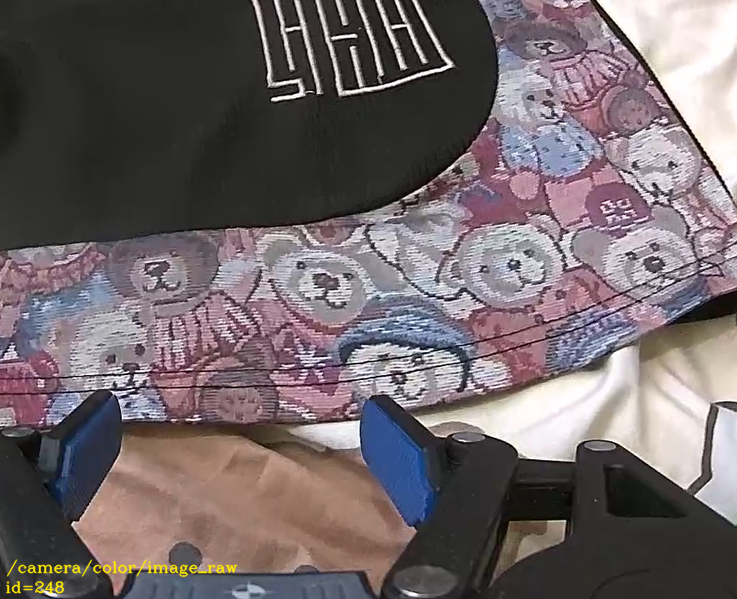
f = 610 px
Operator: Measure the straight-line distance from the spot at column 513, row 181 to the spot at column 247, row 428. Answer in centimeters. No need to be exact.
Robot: 14 cm.
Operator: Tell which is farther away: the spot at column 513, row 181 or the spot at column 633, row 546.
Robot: The spot at column 513, row 181.
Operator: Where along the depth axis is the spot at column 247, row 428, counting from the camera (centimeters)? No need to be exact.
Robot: 20 cm.
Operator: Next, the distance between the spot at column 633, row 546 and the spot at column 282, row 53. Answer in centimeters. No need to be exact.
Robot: 25 cm.
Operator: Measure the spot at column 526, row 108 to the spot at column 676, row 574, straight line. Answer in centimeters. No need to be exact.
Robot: 22 cm.
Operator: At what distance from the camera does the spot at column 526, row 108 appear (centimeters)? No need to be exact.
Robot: 24 cm.
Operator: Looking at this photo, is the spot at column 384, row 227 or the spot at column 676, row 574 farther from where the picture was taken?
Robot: The spot at column 384, row 227.
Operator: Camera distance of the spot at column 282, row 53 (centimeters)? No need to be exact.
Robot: 26 cm.
